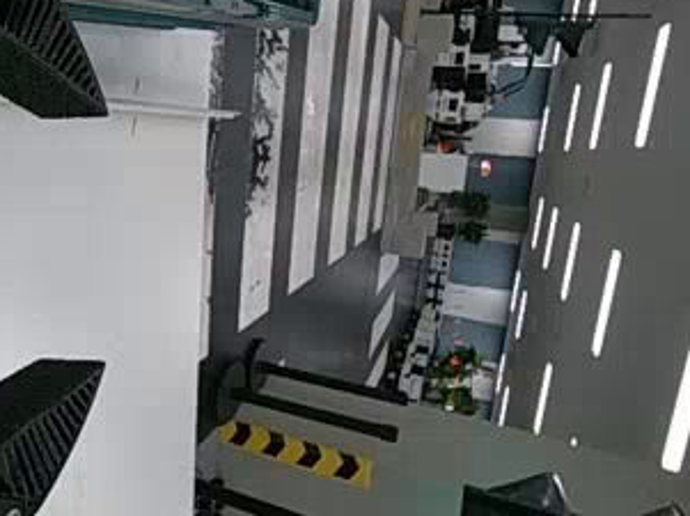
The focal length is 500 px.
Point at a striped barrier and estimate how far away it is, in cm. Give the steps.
Position in the image: (310, 457)
Edges: (220, 430), (369, 475)
Apparent size = √((369 − 220)² + (475 − 430)²) = 156 px
Actual size ≈ 78.7 cm
Distance = focal length × actual size / apparent size = 500 × 78.7 / 156 = 252.2 cm
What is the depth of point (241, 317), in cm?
268.0
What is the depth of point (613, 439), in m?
4.73
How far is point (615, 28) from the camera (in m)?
7.13
